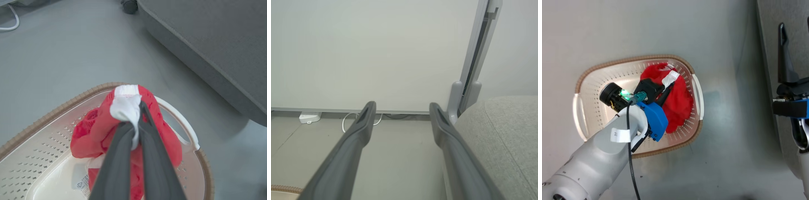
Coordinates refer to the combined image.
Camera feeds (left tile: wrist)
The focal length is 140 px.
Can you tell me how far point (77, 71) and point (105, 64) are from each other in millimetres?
82

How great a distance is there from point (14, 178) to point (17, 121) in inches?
5.39

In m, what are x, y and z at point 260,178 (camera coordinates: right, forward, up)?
(0.365, 0.362, -0.228)

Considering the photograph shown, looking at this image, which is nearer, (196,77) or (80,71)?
(80,71)

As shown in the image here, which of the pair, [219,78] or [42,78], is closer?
[219,78]

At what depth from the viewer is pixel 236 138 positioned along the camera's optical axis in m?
0.40

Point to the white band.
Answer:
(125, 107)

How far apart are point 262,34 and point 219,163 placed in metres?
0.32

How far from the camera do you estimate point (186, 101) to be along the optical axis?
0.42 m

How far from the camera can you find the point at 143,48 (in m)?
0.47

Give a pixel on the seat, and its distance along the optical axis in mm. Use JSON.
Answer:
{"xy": [240, 42], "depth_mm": 241}

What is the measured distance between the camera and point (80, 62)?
0.40 meters

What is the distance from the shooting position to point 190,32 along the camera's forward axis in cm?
29.9

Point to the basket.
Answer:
[45, 116]

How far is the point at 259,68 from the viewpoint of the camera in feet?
0.79

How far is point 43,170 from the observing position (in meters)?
0.28

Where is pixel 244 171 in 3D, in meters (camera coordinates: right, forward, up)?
(0.311, 0.361, -0.203)

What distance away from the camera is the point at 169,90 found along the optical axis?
1.401 ft

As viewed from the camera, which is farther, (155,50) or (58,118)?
(155,50)

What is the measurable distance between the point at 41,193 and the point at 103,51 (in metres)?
0.39
